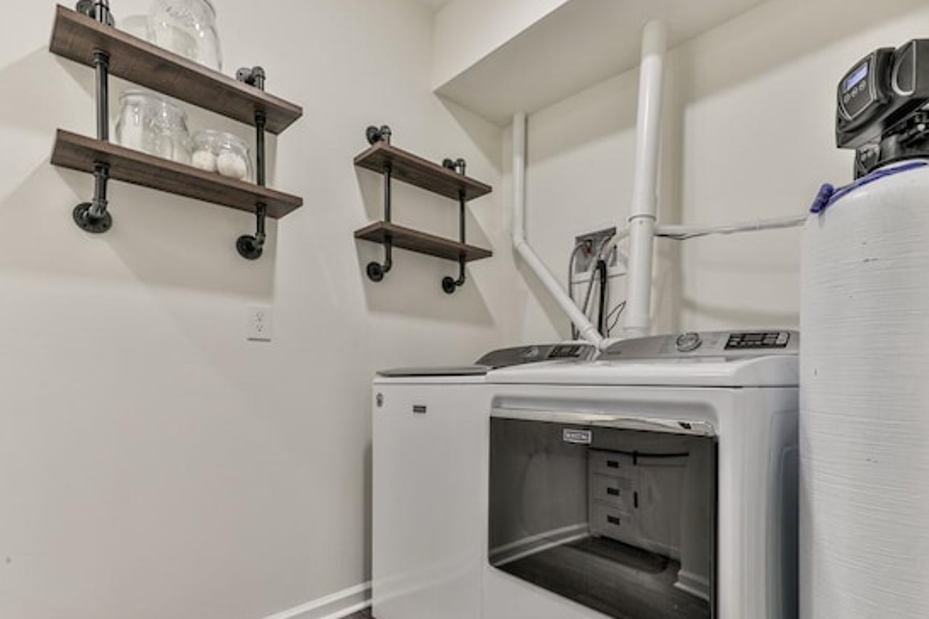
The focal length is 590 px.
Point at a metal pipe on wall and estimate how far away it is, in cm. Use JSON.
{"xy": [644, 184], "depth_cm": 185.6}
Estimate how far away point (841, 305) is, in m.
1.003
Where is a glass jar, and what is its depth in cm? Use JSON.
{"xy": [184, 22], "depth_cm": 156.3}
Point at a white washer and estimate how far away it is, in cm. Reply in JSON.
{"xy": [438, 500], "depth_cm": 165.0}
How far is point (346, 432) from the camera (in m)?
2.012
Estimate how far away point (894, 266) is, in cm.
95.0
